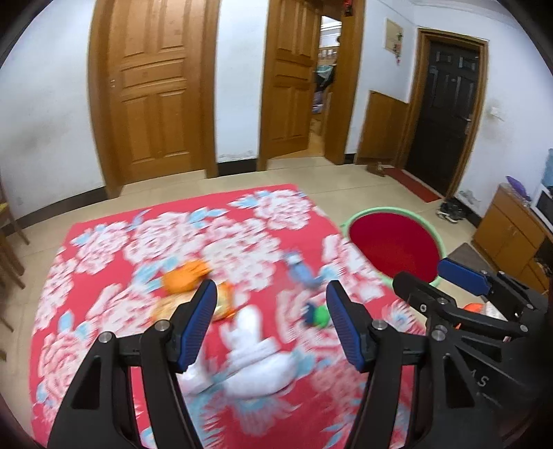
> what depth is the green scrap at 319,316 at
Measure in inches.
8.6in.
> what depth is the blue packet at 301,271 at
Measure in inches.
11.3in.
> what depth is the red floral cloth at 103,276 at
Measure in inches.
9.5in.
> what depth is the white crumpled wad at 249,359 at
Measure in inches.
6.2in.
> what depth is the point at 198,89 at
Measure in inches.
53.1in.
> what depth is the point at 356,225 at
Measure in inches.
18.2in.
